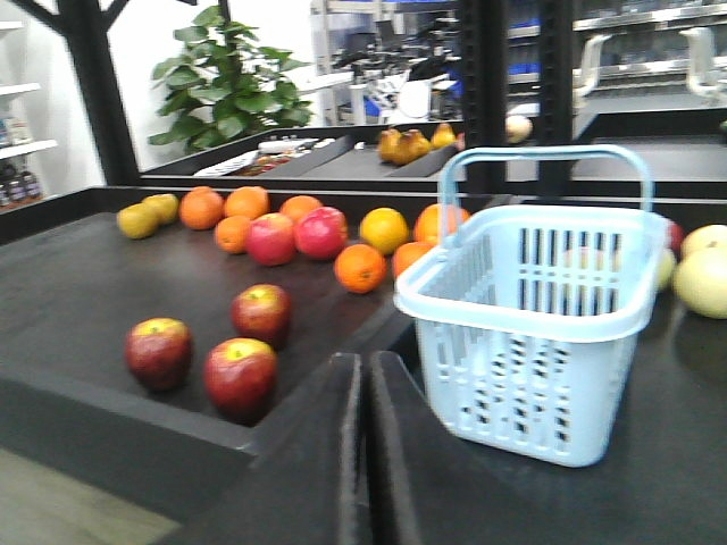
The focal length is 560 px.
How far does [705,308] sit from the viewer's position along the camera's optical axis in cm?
66.4

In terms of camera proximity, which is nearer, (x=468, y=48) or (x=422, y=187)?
(x=468, y=48)

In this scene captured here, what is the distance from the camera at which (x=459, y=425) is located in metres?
0.510

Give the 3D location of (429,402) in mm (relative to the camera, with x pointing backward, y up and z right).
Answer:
(-536, -141, 65)

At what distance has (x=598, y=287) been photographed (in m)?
0.659

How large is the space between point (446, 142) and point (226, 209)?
2.583ft

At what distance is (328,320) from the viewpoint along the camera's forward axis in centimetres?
78.9

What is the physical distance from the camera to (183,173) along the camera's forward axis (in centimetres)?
185.3

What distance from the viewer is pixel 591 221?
627 millimetres

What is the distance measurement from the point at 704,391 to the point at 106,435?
0.576m

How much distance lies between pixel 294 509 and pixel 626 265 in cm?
62.7

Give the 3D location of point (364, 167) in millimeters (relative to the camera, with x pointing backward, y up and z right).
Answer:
(-1709, 266, 8)

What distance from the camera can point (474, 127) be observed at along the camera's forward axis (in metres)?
1.023

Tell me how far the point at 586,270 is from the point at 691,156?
36.07 inches

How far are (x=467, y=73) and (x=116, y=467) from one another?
80.2 centimetres

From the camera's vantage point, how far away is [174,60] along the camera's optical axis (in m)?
3.076

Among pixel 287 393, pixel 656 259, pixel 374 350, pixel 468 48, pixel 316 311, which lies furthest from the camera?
pixel 468 48

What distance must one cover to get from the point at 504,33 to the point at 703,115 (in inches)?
33.04

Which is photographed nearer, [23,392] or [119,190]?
[23,392]

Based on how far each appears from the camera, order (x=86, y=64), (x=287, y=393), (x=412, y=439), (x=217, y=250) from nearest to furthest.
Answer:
(x=412, y=439) < (x=287, y=393) < (x=217, y=250) < (x=86, y=64)

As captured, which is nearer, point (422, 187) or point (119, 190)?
point (422, 187)

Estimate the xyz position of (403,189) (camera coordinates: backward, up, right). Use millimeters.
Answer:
(-1230, 144, 93)

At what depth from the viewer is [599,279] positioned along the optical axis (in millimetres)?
649
